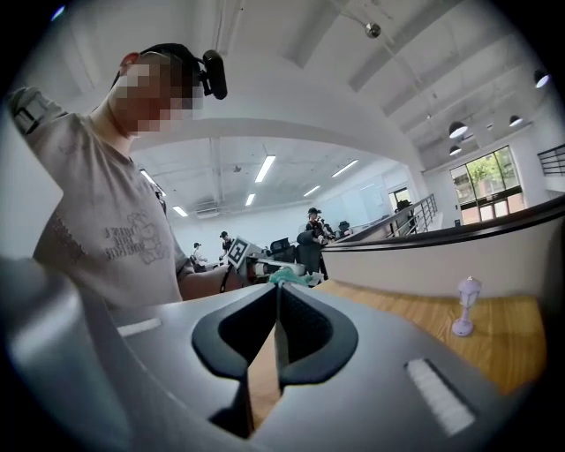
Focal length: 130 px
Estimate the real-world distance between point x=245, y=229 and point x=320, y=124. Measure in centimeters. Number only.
523.7
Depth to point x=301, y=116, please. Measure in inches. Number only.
46.2
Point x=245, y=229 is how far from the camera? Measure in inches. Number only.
230.1
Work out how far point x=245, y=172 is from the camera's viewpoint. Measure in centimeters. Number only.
438.4
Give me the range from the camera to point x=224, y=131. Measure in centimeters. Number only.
98.3
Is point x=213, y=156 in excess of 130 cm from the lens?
Yes
